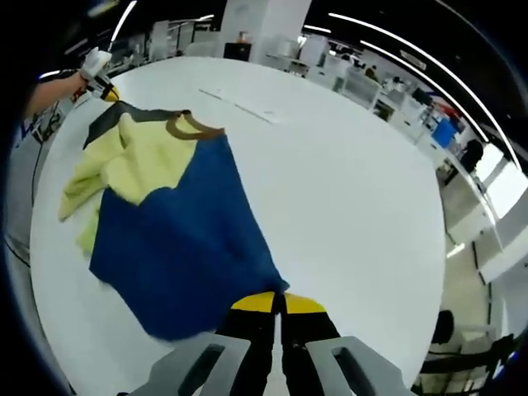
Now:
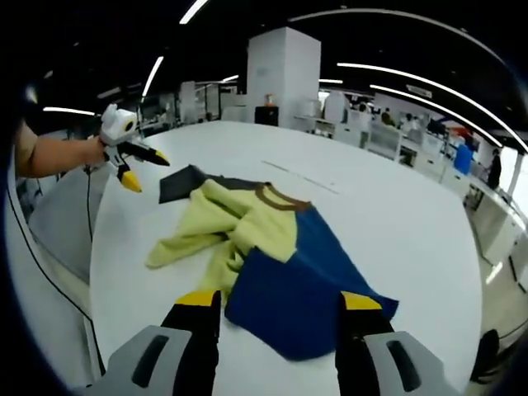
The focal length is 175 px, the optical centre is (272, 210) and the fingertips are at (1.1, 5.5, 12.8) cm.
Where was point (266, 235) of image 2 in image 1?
[133, 172]
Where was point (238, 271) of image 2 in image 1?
[99, 217]
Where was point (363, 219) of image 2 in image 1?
[290, 154]
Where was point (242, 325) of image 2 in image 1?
[110, 283]
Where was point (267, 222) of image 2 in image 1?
[148, 155]
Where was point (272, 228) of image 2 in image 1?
[149, 163]
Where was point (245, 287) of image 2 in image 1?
[106, 238]
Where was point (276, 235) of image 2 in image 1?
[151, 171]
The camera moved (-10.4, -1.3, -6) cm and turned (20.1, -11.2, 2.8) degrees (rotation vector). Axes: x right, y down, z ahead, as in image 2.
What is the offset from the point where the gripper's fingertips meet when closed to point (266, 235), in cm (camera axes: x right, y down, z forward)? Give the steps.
Match in image 1: (133, 172)
Lens distortion: too large to triangulate
Depth: about 21.4 cm
Right of the camera = (x - centre x) * depth / focal length = (266 - 272) * 21.4 / 175 = -0.7 cm
Down from the camera = (y - centre y) * depth / focal length = (235 - 210) * 21.4 / 175 = 3.1 cm
Offset = (right, down, depth) - fingertips = (-0.7, 3.1, 21.4) - (1.1, 5.5, 12.8) = (-1.8, -2.4, 8.6) cm
Is that point where the fingertips would close? no
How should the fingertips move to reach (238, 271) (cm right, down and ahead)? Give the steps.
Match in image 1: (99, 217)
Lens distortion: too large to triangulate
Depth: about 18.8 cm
Right of the camera: about -3.8 cm
Down from the camera: about 6.8 cm
Offset = (right, down, depth) - fingertips = (-3.8, 6.8, 18.8) - (1.1, 5.5, 12.8) = (-4.9, 1.3, 6.0) cm
Is that point where the fingertips would close? no
